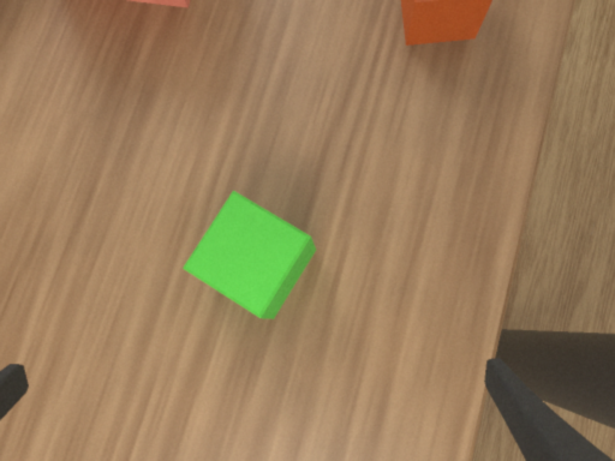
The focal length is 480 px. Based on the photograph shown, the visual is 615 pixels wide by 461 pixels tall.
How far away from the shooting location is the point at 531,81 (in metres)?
0.22

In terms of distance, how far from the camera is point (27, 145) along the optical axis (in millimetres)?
237

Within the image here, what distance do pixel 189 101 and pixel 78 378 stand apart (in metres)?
0.14

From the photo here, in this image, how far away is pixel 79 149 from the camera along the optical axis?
23.5cm

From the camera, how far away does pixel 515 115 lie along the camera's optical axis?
0.22 m

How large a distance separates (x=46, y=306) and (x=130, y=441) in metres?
0.07

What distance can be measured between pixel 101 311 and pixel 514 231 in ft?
0.62

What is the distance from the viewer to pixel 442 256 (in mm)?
211

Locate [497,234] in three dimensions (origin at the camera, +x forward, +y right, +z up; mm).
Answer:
(211, 84, -2)

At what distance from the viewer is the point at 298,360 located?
207 millimetres

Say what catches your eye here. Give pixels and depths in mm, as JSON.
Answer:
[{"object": "block", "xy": [251, 256], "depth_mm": 181}]

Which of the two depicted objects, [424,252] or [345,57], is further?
[345,57]

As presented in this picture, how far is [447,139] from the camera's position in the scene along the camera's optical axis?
0.22 metres

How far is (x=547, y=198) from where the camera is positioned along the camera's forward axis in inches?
32.94

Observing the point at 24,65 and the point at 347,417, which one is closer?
the point at 347,417

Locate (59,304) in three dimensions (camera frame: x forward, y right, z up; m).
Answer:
(0.221, -0.115, -0.034)

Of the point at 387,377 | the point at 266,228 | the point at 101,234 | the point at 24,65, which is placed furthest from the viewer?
the point at 24,65
